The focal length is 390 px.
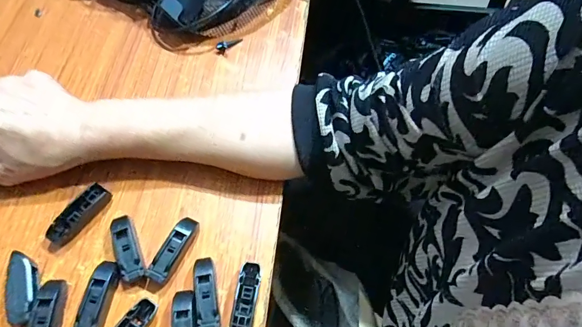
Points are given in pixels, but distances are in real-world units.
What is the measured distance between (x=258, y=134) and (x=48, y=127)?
167 mm

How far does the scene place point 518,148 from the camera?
0.22 metres

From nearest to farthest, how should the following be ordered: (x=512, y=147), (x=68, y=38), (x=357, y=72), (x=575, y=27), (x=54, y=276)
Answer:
1. (x=575, y=27)
2. (x=512, y=147)
3. (x=54, y=276)
4. (x=68, y=38)
5. (x=357, y=72)

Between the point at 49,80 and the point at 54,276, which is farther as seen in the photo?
the point at 49,80

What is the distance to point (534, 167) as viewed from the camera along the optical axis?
0.21m

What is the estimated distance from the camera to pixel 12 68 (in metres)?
0.40

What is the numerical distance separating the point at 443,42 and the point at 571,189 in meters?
0.84

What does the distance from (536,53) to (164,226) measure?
288mm

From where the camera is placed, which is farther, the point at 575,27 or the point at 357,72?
the point at 357,72

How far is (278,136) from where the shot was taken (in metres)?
0.33

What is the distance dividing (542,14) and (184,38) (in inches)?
13.12

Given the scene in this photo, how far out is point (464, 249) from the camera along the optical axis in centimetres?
26.1

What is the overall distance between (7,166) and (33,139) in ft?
0.10

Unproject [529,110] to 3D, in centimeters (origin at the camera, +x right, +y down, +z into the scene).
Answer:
(12.4, -2.8, 20.5)

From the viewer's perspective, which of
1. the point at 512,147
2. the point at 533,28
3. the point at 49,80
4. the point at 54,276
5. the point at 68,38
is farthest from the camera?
the point at 68,38

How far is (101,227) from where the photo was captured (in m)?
0.33

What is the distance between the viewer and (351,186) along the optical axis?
1.114ft

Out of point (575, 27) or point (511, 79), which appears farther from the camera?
point (511, 79)

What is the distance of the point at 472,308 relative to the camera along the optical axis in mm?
251

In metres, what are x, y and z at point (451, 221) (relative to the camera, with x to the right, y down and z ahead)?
(0.110, 0.040, 0.269)

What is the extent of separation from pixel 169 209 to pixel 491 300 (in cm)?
25.2

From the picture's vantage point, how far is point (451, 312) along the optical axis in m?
0.27

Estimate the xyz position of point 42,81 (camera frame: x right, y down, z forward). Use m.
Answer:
(-0.212, -0.070, 0.337)
